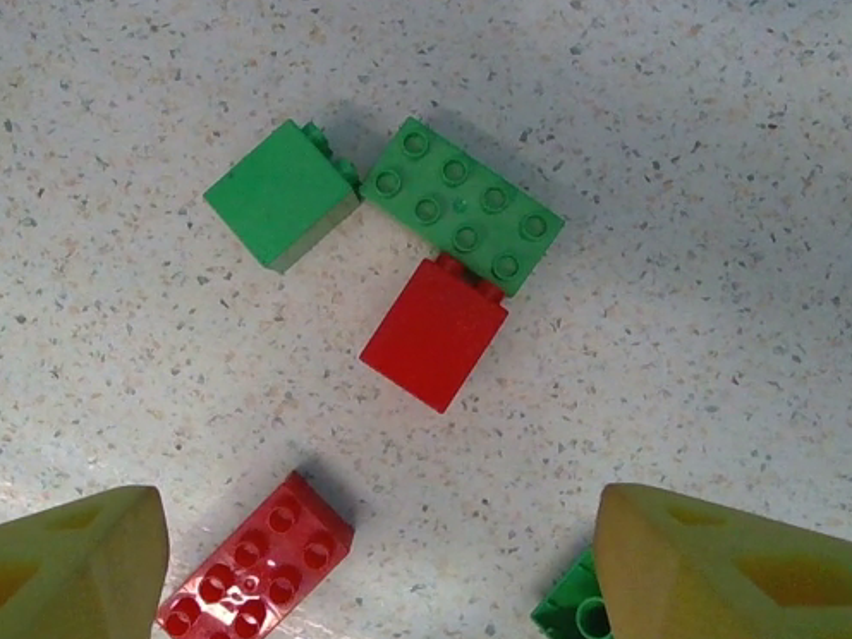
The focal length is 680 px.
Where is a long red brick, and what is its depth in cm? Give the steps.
Position in the image: (256, 574)
Edges: (222, 544), (289, 611)
Size in pixels = sqrt((289 - 222)**2 + (611 - 544)**2) = 95 px
Real size ~ 3.1 cm
Distance = focal length * real size / size in pixels = 680 * 3.1 / 95 = 22.2 cm
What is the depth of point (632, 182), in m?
0.239
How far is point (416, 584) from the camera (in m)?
0.235
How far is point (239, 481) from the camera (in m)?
0.241
